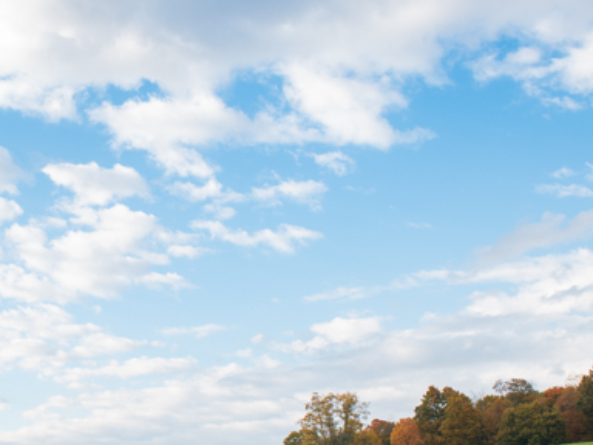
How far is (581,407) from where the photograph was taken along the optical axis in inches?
3226

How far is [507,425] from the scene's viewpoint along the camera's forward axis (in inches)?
3154

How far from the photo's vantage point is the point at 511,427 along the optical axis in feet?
261

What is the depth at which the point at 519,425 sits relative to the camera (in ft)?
260

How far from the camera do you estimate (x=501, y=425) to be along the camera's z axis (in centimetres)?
8078
